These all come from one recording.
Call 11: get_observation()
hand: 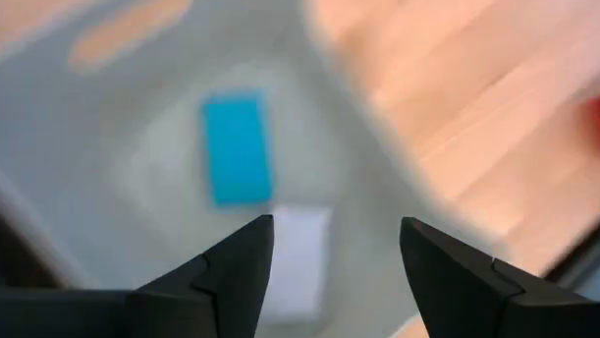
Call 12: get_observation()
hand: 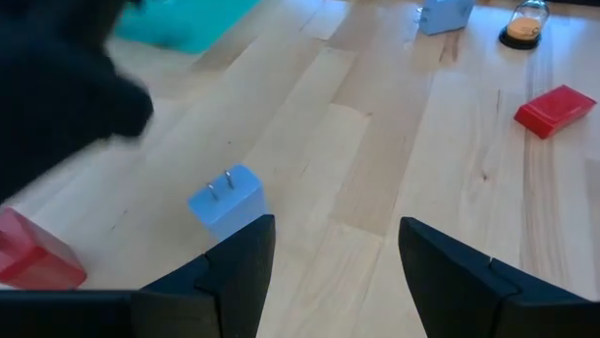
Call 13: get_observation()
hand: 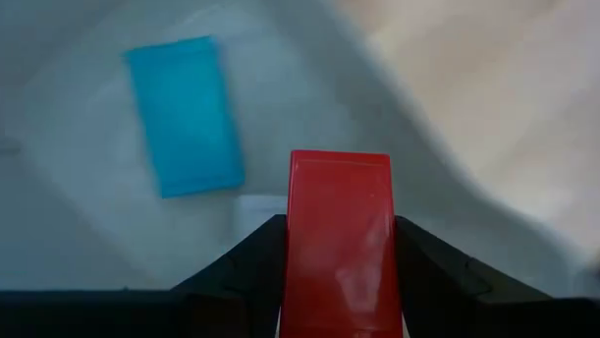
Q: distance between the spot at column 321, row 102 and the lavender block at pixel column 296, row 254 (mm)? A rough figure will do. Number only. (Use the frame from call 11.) 100
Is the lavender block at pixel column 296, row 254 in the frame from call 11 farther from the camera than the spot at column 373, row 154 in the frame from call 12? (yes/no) No.
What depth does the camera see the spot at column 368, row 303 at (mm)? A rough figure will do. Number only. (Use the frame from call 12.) 211
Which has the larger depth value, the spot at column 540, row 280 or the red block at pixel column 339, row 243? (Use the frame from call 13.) spot at column 540, row 280
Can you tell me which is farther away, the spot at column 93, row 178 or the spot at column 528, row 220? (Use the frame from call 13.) spot at column 528, row 220
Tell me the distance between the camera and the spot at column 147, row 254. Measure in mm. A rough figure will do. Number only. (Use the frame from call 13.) 151
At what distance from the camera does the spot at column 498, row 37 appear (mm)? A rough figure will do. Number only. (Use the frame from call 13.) 168
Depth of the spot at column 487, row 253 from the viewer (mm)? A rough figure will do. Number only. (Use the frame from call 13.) 178
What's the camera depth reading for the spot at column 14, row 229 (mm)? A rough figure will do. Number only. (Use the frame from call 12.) 202
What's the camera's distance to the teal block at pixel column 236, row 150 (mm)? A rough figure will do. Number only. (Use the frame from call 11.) 179
